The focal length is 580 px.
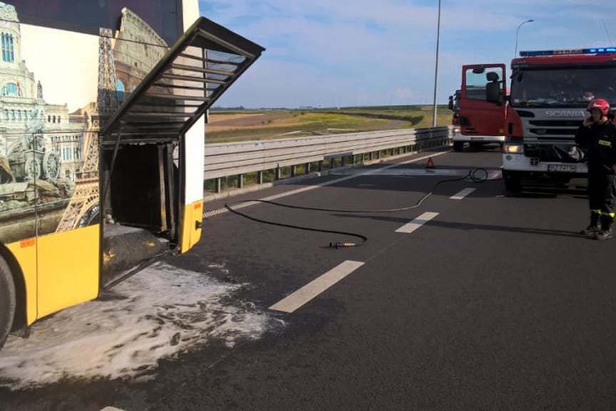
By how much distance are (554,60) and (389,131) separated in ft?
37.7

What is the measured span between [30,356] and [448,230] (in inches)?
233

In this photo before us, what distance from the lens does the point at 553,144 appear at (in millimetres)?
10750

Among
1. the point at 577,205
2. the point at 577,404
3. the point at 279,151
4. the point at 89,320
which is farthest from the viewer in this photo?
the point at 279,151

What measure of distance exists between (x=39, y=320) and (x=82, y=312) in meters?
0.49

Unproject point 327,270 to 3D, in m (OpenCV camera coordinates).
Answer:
(0.21, 0.69, 6.21)

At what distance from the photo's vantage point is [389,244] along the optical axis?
292 inches

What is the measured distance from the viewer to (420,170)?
55.8 feet

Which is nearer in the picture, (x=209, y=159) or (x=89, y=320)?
(x=89, y=320)

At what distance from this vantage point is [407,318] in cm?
475

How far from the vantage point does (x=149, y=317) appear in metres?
4.67

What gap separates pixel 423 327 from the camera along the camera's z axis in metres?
4.54

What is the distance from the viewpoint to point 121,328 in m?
4.40

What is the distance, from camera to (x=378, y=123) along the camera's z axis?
74188 mm

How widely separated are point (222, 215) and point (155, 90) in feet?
16.2

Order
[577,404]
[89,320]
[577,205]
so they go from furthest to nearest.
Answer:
[577,205] > [89,320] > [577,404]

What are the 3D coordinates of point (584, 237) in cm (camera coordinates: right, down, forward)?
(376, 43, 789)

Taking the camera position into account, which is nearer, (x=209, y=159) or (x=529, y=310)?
(x=529, y=310)

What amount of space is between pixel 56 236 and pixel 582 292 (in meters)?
4.57

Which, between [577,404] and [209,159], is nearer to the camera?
[577,404]

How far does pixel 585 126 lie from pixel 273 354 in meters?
6.35

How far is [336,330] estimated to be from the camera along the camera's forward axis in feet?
14.7

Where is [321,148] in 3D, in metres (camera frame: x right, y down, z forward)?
(0.38, -1.57, 16.09)
